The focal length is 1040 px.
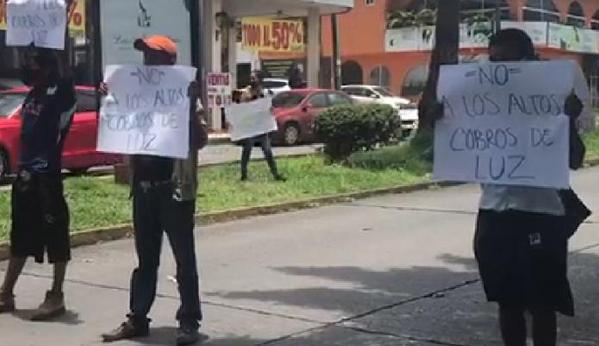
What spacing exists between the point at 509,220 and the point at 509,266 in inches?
8.6

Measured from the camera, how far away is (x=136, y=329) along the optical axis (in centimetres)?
634

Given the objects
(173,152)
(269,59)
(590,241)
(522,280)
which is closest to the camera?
(522,280)

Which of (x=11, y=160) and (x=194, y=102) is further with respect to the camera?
(x=11, y=160)

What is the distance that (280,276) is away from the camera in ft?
27.7

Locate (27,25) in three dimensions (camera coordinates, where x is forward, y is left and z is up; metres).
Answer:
(6.77, 1.78, 0.97)

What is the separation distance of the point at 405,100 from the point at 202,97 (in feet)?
87.5

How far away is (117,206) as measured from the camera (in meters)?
11.5

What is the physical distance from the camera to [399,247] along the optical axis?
9816 mm

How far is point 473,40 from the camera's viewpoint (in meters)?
46.3

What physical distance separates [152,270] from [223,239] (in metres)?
4.15

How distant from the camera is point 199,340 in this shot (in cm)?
625

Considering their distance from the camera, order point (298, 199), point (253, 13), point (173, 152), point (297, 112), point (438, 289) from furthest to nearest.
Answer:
point (253, 13), point (297, 112), point (298, 199), point (438, 289), point (173, 152)

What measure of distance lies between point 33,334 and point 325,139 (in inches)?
433

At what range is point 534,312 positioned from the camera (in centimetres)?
486

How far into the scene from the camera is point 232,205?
40.0 feet

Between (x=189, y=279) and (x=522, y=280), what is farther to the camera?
(x=189, y=279)

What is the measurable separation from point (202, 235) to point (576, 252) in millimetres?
3723

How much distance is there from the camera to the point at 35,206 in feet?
22.2

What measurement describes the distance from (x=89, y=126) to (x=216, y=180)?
2.77 meters

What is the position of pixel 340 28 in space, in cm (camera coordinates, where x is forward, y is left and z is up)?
(5079, -201, 702)

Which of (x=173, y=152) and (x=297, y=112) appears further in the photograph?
(x=297, y=112)

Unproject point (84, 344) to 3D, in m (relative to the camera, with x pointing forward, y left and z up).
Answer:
(6.22, 1.29, -1.03)
